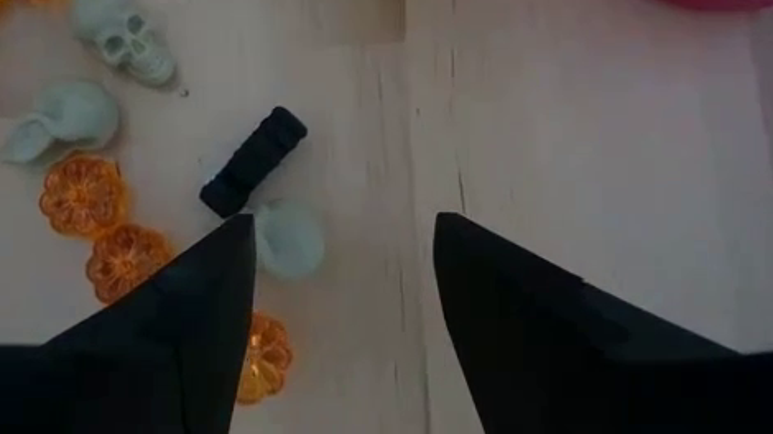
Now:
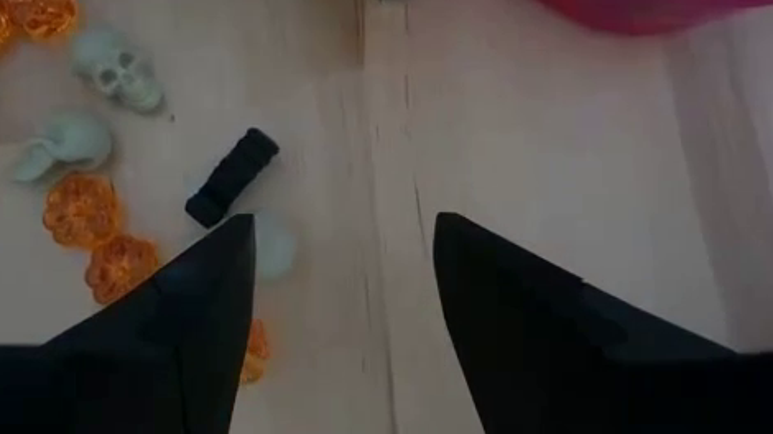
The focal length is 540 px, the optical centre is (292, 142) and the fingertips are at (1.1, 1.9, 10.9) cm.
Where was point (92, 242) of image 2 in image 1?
[95, 231]
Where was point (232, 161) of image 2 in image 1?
[255, 144]
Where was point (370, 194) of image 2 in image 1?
[408, 184]
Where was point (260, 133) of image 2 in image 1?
[286, 113]
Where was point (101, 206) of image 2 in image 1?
[105, 191]
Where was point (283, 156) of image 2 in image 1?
[312, 139]
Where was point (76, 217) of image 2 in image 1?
[77, 203]
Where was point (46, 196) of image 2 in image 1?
[44, 178]
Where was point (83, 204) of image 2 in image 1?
[84, 189]
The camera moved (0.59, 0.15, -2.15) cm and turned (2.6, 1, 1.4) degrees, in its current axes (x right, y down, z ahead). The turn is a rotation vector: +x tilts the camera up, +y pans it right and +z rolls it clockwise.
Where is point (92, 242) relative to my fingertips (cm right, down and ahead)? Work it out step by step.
Same point in image 1: (95, 231)
Lens distortion: small
Without the rotation = (95, 231) rotated by (-2.6, -1, -1.4) degrees = (85, 262)
Parallax in y = 262 - 242 = 20 px
Pixels from centre = 262 - 142 = 120 px
Depth = (focal length * move down - pixels from centre * move ahead) / parallax = (540 * 0.15 - 120 * (-2.15)) / 20 = (81 - (-258)) / 20 = 339 / 20 = 16.9 cm
Right of the camera = (x - centre x) * depth / focal length = (92 - 292) * 16.9 / 540 = -6.3 cm
Down from the camera = (y - centre y) * depth / focal length = (242 - 142) * 16.9 / 540 = 3.1 cm
From the fingertips = (right, down, depth) - fingertips = (-6.3, 3.1, 16.9) - (1.1, 1.9, 10.9) = (-7.4, 1.2, 6.0) cm
If I closed now, would that point be between the fingertips? no
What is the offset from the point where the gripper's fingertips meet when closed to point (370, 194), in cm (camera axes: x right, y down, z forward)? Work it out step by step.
Same point in image 1: (408, 184)
Lens distortion: small
Without the rotation = (408, 184) rotated by (-2.6, -1, -1.4) degrees = (400, 206)
Parallax in x = 400 - 370 = 30 px
Pixels from centre = 400 - 292 = 108 px
Depth = (focal length * move right - pixels from centre * move ahead) / parallax = (540 * 0.59 - 108 * (-2.15)) / 30 = (318.6 - (-232.2)) / 30 = 550.8 / 30 = 18.4 cm
Right of the camera = (x - centre x) * depth / focal length = (370 - 292) * 18.4 / 540 = 2.7 cm
Down from the camera = (y - centre y) * depth / focal length = (194 - 142) * 18.4 / 540 = 1.8 cm
From the fingertips = (right, down, depth) - fingertips = (2.7, 1.8, 18.4) - (1.1, 1.9, 10.9) = (1.6, -0.1, 7.5) cm
If I closed now, would that point be between the fingertips? no
